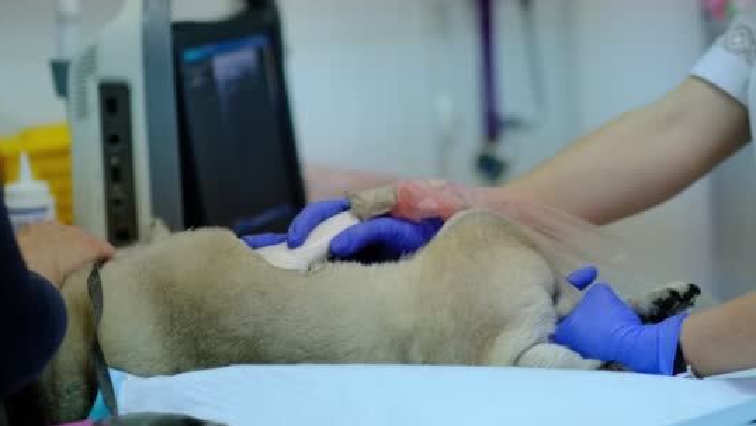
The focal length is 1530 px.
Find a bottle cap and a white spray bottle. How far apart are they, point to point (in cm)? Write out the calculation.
Bottle cap: pixel (27, 187), depth ≈ 177.0 cm
White spray bottle: pixel (28, 198), depth ≈ 176.5 cm
Offset in the image plane ≈ 1.3 cm
Depth offset = 177.0 - 176.5 = 0.5 cm
Distance = sqrt(offset in the image plane^2 + depth offset^2) = sqrt(1.3^2 + 0.5^2) = 1.4 cm
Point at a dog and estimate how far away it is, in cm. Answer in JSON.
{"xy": [319, 312], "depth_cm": 135.2}
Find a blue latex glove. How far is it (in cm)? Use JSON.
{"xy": [357, 235], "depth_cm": 143.6}
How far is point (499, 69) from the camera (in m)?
2.452
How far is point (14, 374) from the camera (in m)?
1.190
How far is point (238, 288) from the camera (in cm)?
135.4
